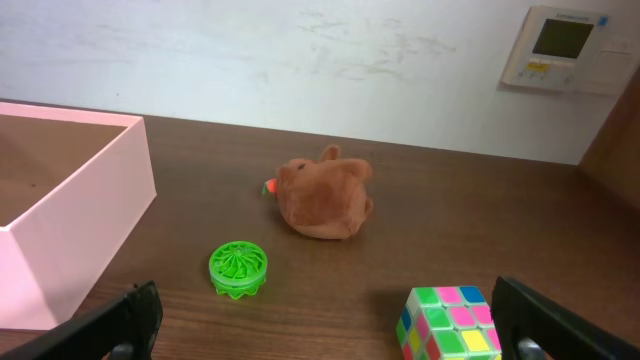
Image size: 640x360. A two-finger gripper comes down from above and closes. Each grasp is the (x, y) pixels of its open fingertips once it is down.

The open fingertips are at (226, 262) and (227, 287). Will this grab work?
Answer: No

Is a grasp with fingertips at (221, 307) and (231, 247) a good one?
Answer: Yes

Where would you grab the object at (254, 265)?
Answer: [[198, 277], [277, 272]]

